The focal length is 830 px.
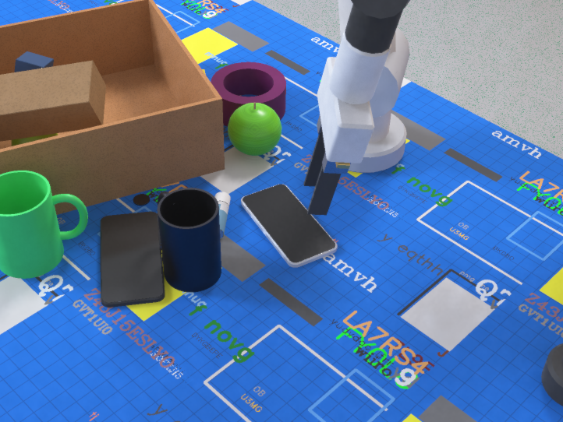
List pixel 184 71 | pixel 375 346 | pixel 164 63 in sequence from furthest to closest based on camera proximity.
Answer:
pixel 164 63 > pixel 184 71 > pixel 375 346

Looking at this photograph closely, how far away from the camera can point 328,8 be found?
2753mm

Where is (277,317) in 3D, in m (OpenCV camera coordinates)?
(-0.004, 0.124, 0.976)

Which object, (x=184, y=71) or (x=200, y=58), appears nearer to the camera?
(x=184, y=71)

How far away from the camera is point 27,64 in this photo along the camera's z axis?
1132 millimetres

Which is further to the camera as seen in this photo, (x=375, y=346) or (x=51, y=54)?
(x=51, y=54)

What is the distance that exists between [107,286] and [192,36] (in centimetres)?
59.3

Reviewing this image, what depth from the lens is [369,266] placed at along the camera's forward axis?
1039 mm

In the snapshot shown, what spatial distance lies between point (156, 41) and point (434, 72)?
1.343 m

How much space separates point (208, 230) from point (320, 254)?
6.52 inches

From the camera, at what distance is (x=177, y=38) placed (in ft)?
3.948

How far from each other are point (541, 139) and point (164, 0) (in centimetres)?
117.5

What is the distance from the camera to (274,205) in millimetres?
1108

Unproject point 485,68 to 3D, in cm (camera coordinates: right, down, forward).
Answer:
(61.2, -42.7, 249.6)

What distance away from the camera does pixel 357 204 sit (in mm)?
1125

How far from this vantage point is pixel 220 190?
1141mm

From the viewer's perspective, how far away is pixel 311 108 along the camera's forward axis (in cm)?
128.7

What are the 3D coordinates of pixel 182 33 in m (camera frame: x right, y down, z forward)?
(-0.172, -0.309, 1.447)

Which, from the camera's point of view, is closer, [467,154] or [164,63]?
[467,154]

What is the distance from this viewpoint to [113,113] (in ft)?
4.145

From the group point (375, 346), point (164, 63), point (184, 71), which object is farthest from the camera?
point (164, 63)

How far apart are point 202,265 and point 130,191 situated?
0.208 metres
